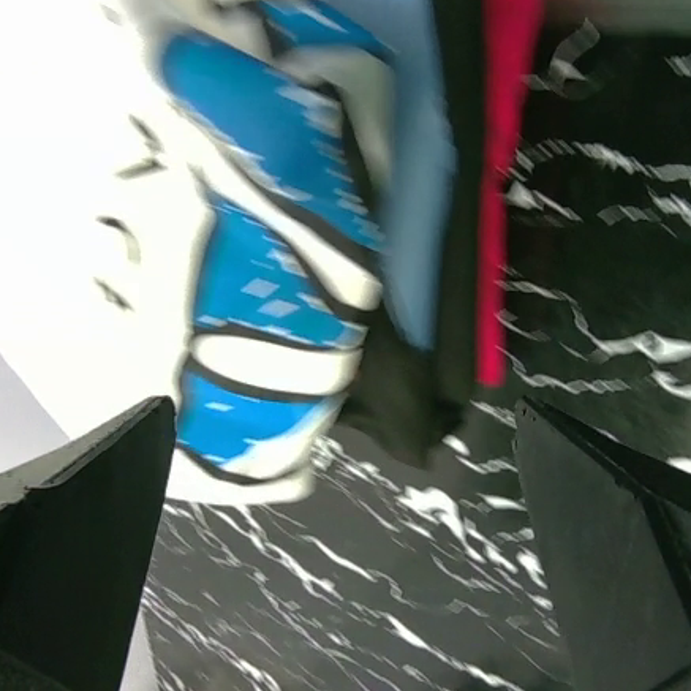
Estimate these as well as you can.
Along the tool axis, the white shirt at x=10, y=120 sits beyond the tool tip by five inches.
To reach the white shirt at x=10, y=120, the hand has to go left.
